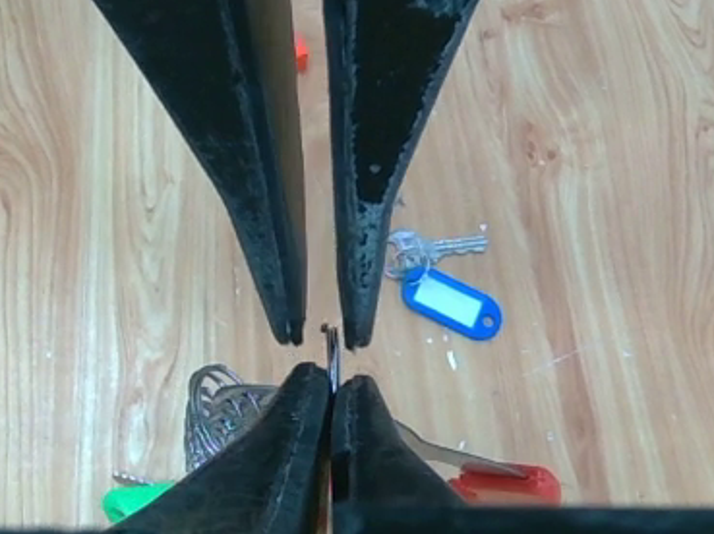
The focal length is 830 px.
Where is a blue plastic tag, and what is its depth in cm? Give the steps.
Position in the image: (440, 298)
Edge pixels: (405, 279), (499, 328)
Span in the image = √((499 - 405)² + (328 - 279)²) = 106 px
Actual span ≈ 4.9 cm
Depth = focal length · actual span / span in the image = 830 · 4.9 / 106 = 38.4 cm
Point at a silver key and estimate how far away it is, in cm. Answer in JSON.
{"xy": [413, 250], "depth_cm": 39.0}
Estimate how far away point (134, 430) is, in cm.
34.1
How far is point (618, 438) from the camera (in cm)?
37.0
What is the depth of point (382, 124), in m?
0.110
